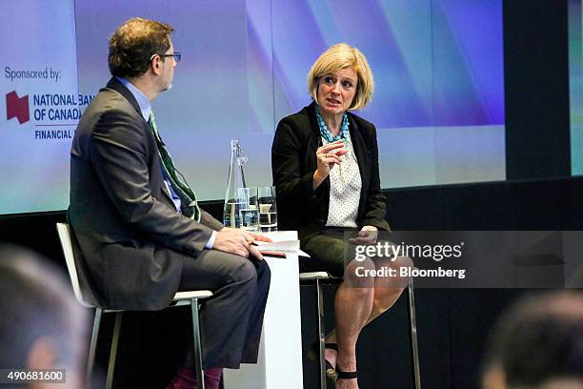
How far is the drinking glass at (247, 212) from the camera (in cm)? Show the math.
Edges: (246, 187), (249, 230)
Real span ≈ 16.4 cm
Span in the image = sqrt((249 - 246)^2 + (230 - 187)^2) = 43 px
Focal length ≈ 2050 px
Distance from the camera = focal length * real span / span in the image = 2050 * 16.4 / 43 = 781.9 cm
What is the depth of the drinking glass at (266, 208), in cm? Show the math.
Edges: (265, 186), (268, 231)
Real span ≈ 17.2 cm
Span in the image = sqrt((268 - 265)^2 + (231 - 186)^2) = 45 px
Distance from the camera = focal length * real span / span in the image = 2050 * 17.2 / 45 = 783.6 cm
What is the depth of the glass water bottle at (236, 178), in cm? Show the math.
Edges: (239, 140), (229, 227)
Real span ≈ 33.6 cm
Span in the image = sqrt((239 - 229)^2 + (227 - 140)^2) = 88 px
Distance from the camera = focal length * real span / span in the image = 2050 * 33.6 / 88 = 782.7 cm
